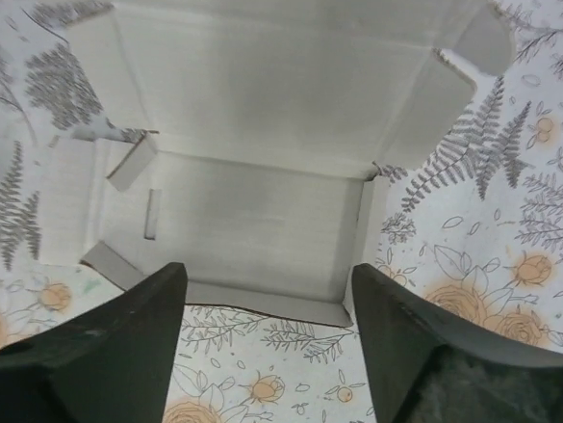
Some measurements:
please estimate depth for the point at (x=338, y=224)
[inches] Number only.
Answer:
9.7
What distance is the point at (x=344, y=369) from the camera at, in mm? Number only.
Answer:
249
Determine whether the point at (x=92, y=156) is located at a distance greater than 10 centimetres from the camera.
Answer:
Yes.
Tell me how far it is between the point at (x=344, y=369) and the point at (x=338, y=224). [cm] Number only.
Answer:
8.8
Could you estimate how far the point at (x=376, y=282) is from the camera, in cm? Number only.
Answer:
12.0
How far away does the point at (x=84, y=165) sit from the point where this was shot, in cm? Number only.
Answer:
23.0
